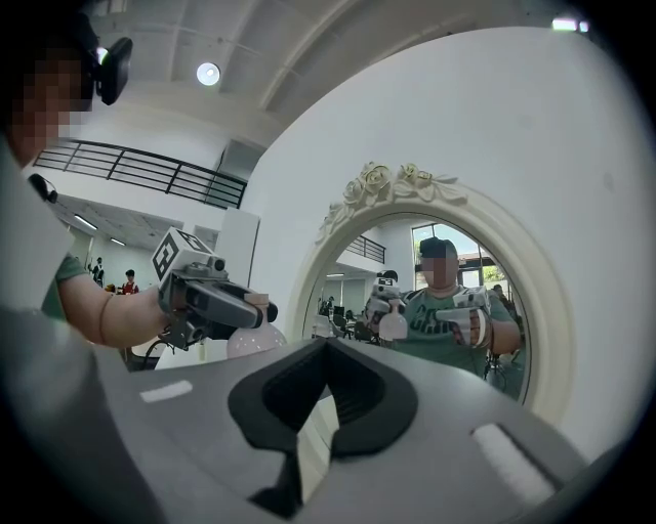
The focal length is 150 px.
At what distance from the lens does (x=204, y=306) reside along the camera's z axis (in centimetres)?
14.1

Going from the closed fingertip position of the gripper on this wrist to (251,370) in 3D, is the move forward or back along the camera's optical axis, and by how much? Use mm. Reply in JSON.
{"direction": "back", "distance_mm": 47}

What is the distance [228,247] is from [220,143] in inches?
170.05

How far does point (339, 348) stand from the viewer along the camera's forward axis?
91 mm

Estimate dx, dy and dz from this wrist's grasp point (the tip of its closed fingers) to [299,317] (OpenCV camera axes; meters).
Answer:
(-0.067, 0.091, 0.276)

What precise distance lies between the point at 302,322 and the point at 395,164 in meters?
0.41

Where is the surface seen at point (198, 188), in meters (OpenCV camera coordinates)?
(-2.818, -1.589, 2.588)

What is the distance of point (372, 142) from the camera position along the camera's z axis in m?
0.29

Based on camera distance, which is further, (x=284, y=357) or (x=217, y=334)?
(x=217, y=334)

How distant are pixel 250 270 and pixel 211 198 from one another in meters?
3.02

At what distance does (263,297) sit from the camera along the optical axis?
0.566ft

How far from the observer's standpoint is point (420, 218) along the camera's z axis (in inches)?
8.31

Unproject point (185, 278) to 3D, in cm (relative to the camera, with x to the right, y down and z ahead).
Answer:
(-17.2, 2.0, 14.6)

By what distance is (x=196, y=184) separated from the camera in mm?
2550

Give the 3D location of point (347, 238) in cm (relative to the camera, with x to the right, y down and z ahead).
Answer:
(4.0, -4.8, 31.8)

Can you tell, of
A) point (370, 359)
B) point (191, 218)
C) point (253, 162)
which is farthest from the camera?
point (253, 162)

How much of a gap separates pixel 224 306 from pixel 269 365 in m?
0.11

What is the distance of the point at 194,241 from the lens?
0.678 ft

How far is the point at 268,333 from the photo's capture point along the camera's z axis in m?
0.16

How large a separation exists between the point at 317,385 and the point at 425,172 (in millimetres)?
264

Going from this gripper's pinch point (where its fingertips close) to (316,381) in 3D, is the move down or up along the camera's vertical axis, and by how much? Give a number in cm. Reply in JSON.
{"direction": "down", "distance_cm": 2.6}

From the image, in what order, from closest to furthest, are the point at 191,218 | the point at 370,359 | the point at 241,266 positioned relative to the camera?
1. the point at 370,359
2. the point at 241,266
3. the point at 191,218

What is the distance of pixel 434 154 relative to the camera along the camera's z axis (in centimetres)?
17.8

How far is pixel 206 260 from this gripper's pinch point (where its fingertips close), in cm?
20.3

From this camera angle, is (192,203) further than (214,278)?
Yes

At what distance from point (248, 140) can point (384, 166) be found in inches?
203.46
